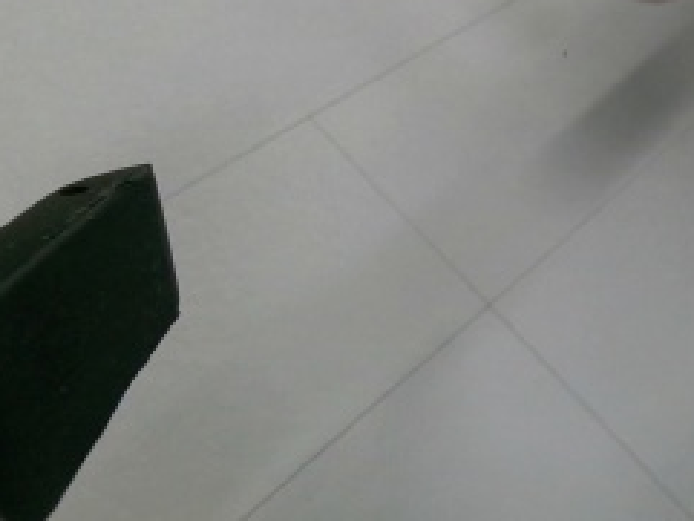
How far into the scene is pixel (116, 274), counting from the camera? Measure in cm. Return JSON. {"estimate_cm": 8.1}
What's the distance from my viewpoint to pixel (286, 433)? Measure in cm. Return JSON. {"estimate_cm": 18.0}
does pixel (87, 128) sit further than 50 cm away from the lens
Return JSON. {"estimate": false}
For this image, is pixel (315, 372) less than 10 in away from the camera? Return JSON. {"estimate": true}
